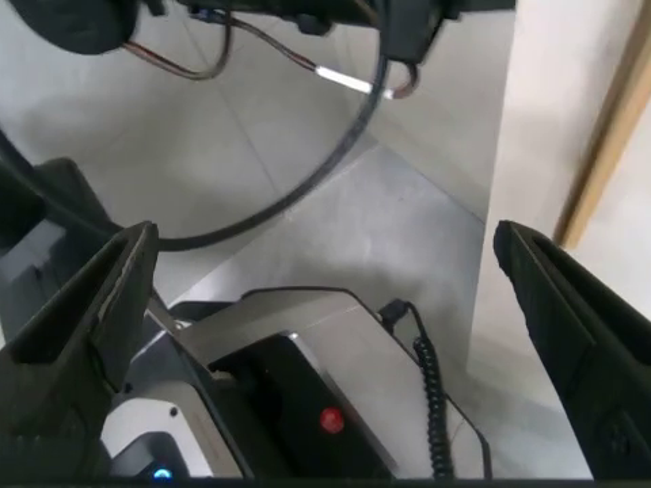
Prompt: Estimate, in the real 3D scene, the distance from the spot at pixel (217, 191) to the spot at pixel (303, 397).
Response: 17.3 inches

Prompt: Could you estimate how far the spot at pixel (303, 397) is from the camera?
Response: 21.5 inches

Prompt: What distance is the spot at pixel (421, 111) from the camera at?
Response: 29.2 inches

Prompt: Tell me the distance from the viewpoint to the spot at pixel (379, 190).
Response: 35.2 inches

Prompt: What distance separates the spot at pixel (398, 199) from the camera?
Response: 34.4 inches

Prompt: How much more remote from the camera is the spot at pixel (235, 255) than the spot at pixel (220, 86)?
Response: 9.4 inches

Prompt: Estimate depth: the spot at pixel (217, 191).
Response: 32.6 inches

